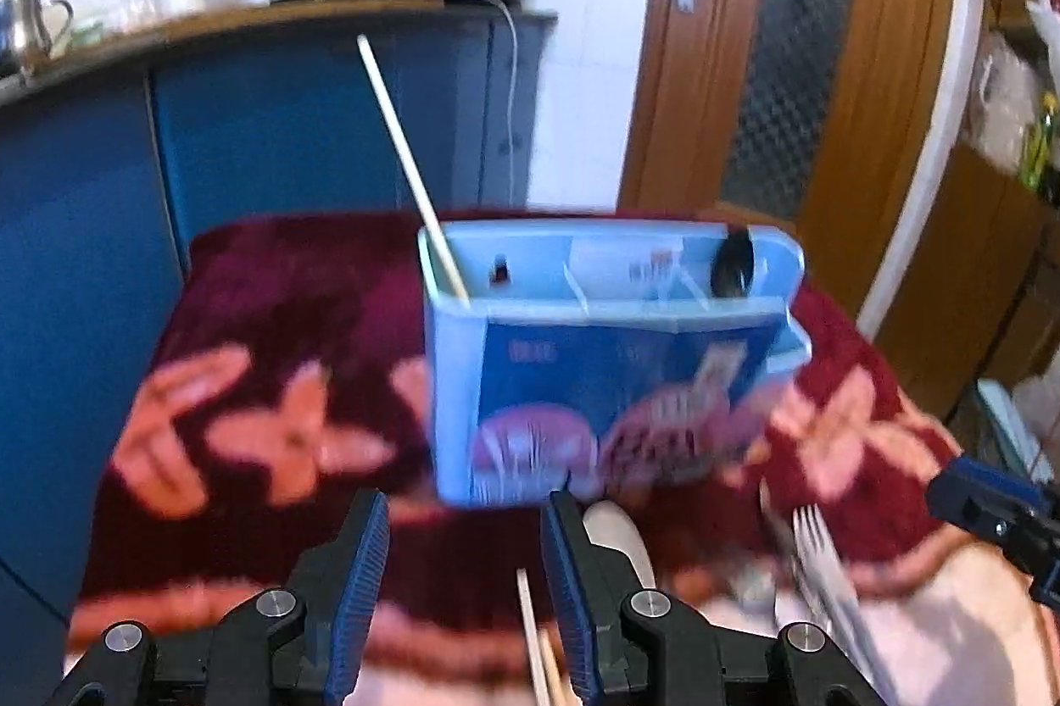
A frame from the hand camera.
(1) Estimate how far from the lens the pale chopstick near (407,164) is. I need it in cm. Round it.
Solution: Approximately 21 centimetres
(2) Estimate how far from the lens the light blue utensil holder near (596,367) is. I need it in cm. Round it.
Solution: Approximately 18 centimetres
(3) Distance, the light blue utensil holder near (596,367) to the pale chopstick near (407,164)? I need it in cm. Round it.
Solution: Approximately 11 centimetres
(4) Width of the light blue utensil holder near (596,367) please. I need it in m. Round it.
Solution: Approximately 0.13 metres
